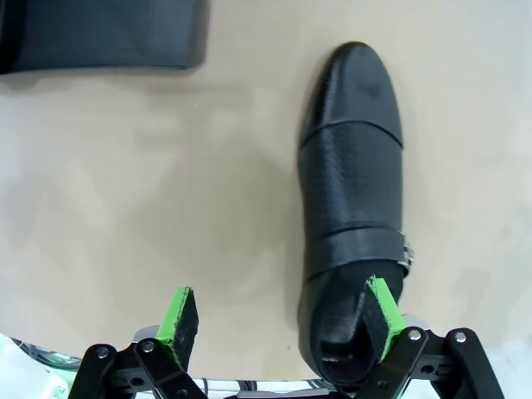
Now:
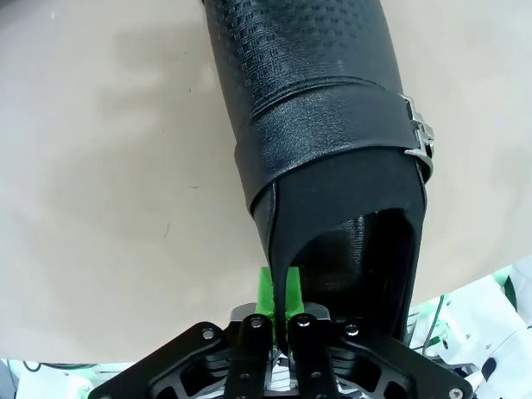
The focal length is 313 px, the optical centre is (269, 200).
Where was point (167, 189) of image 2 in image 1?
[237, 250]
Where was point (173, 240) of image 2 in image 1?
[227, 285]
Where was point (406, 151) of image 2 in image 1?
[397, 262]
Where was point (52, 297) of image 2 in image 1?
[104, 300]
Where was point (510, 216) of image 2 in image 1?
[461, 320]
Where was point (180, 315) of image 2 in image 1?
[207, 341]
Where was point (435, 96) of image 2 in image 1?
[422, 229]
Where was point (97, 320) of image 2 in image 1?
[135, 329]
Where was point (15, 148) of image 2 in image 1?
[130, 183]
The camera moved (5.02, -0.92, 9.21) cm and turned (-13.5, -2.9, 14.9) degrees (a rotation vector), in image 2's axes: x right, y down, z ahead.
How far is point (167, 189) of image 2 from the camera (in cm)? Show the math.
Same point in image 1: (237, 250)
Lens distortion: small
Corrected for the turn = (237, 250) rotated by (13.5, 2.9, -14.9) degrees = (257, 181)
Disparity in x = 257 - 167 = 90 px
Pixels from centre = 257 - 269 = -12 px
Depth = (focal length * move right - pixels from centre * move ahead) / disparity = (313 * 5.02 - (-12) * 9.21) / 90 = (1571.26 - (-110.52)) / 90 = 1681.78 / 90 = 18.7 cm
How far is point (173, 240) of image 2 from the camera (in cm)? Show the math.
Same point in image 1: (227, 285)
Lens distortion: small
Corrected for the turn = (227, 285) rotated by (13.5, 2.9, -14.9) degrees = (257, 215)
Disparity in x = 257 - 173 = 84 px
Pixels from centre = 257 - 269 = -12 px
Depth = (focal length * move right - pixels from centre * move ahead) / disparity = (313 * 5.02 - (-12) * 9.21) / 84 = (1571.26 - (-110.52)) / 84 = 1681.78 / 84 = 20.0 cm
